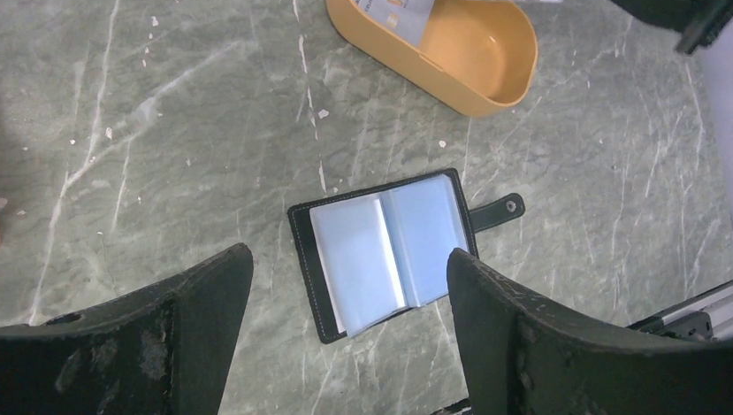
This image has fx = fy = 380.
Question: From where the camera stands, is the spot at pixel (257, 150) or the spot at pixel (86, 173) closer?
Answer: spot at pixel (86, 173)

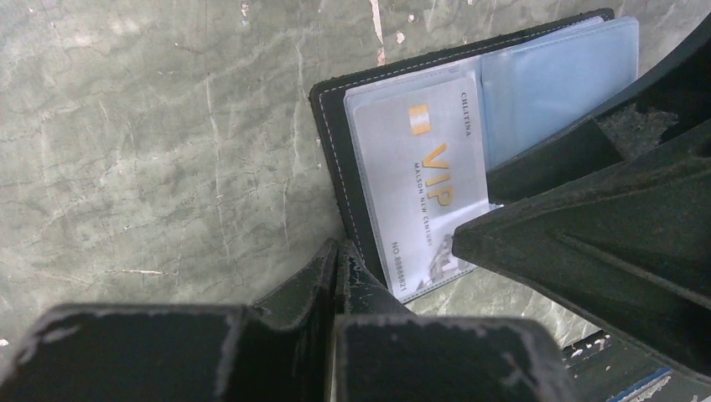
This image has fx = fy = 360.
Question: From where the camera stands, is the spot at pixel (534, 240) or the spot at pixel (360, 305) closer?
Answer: spot at pixel (360, 305)

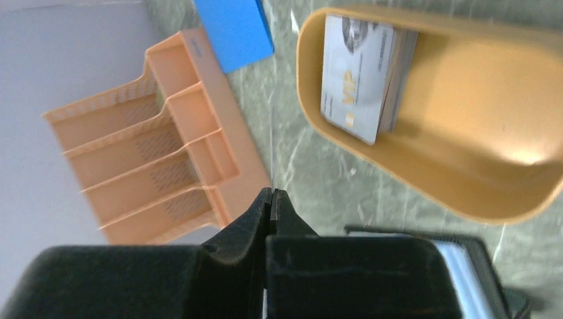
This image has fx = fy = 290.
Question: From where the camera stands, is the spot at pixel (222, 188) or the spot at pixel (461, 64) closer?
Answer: spot at pixel (461, 64)

